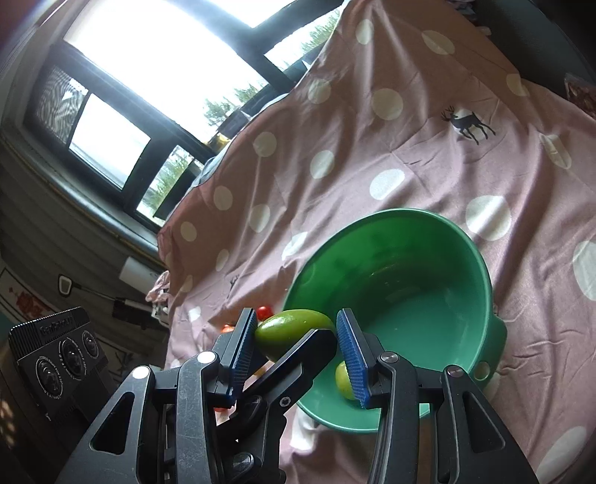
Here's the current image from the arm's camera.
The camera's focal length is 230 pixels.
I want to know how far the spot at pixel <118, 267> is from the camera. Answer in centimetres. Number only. 122.0
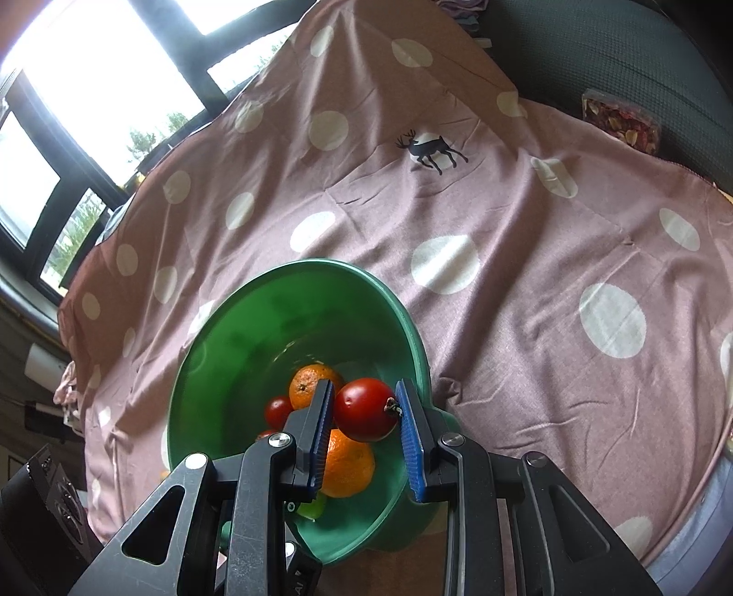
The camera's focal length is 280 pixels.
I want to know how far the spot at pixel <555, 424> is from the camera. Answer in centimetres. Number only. 13.8
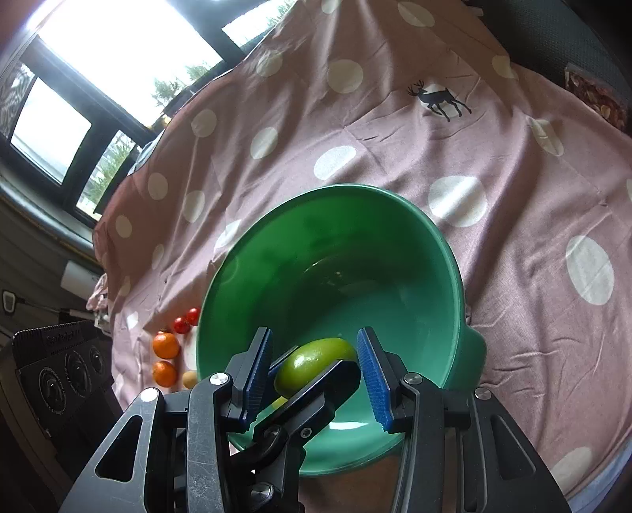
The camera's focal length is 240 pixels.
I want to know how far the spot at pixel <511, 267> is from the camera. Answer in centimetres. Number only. 15.5
